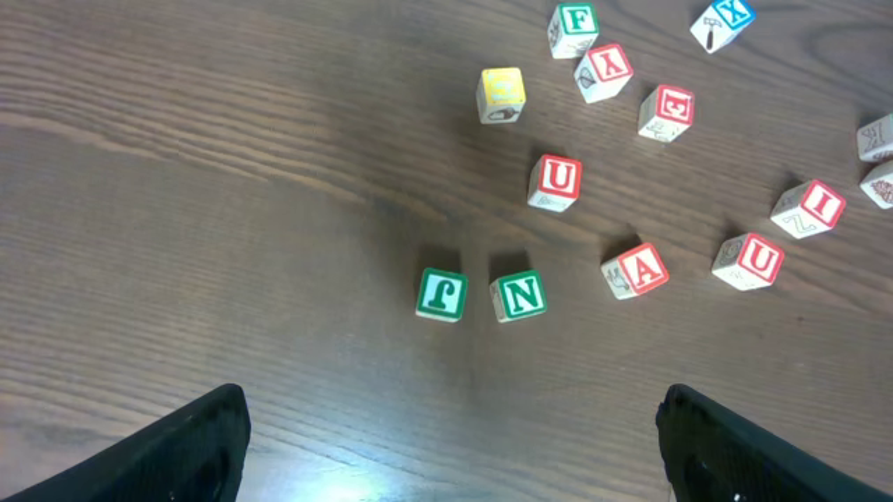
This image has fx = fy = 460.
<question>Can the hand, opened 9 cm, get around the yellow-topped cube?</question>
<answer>Yes.</answer>
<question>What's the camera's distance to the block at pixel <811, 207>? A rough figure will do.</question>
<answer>Its depth is about 35 cm.</answer>
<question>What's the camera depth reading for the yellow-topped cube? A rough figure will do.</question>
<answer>I'd say 35 cm.</answer>
